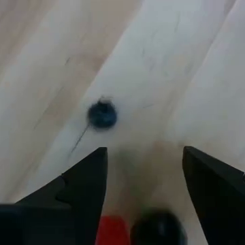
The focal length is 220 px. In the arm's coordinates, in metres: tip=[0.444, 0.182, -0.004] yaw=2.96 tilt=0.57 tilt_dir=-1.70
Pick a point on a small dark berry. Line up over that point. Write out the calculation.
Small dark berry: pixel (101, 115)
Going straight down, the gripper lands at: (149, 159)
Gap right in the image ~ -0.023 m
Gap up in the image ~ 0.021 m
Image right, in the arm's axes = (cos(yaw), sin(yaw)) = (cos(2.96), sin(2.96)) = (-0.984, 0.181)
Image up, in the arm's axes = (-sin(yaw), cos(yaw)) = (-0.181, -0.984)
Move = gap right * image right + gap up * image up = -0.023 * (-0.984, 0.181) + 0.021 * (-0.181, -0.984) = (0.019, -0.025) m
Target = tip + move = (0.444, 0.182) + (0.019, -0.025) = (0.463, 0.157) m
Distance to move = sqrt(0.019**2 + (-0.025)**2) = 0.031 m
Lined up before the move (within 0.02 m)? 0.031 >= 0.02, so no
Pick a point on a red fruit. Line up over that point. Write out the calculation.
Red fruit: pixel (111, 232)
Going straight down, the gripper lands at: (149, 159)
Gap right in the image ~ -0.018 m
Gap up in the image ~ -0.034 m
Image right, in the arm's axes = (cos(yaw), sin(yaw)) = (cos(2.96), sin(2.96)) = (-0.984, 0.181)
Image up, in the arm's axes = (-sin(yaw), cos(yaw)) = (-0.181, -0.984)
Move = gap right * image right + gap up * image up = -0.018 * (-0.984, 0.181) + (-0.034) * (-0.181, -0.984) = (0.024, 0.030) m
Target = tip + move = (0.444, 0.182) + (0.024, 0.030) = (0.468, 0.212) m
Distance to move = sqrt(0.024**2 + 0.030**2) = 0.038 m
Lined up before the move (within 0.02 m)? 0.038 >= 0.02, so no
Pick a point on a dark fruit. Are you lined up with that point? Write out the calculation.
Dark fruit: pixel (159, 228)
Going straight down, the gripper lands at: (149, 159)
Gap right in the image ~ 0.004 m
Gap up in the image ~ -0.031 m
Image right, in the arm's axes = (cos(yaw), sin(yaw)) = (cos(2.96), sin(2.96)) = (-0.984, 0.181)
Image up, in the arm's axes = (-sin(yaw), cos(yaw)) = (-0.181, -0.984)
Move = gap right * image right + gap up * image up = 0.004 * (-0.984, 0.181) + (-0.031) * (-0.181, -0.984) = (0.002, 0.031) m
Target = tip + move = (0.444, 0.182) + (0.002, 0.031) = (0.446, 0.213) m
Distance to move = sqrt(0.002**2 + 0.031**2) = 0.031 m
Lined up (within 0.02 m)? 0.031 >= 0.02, so no
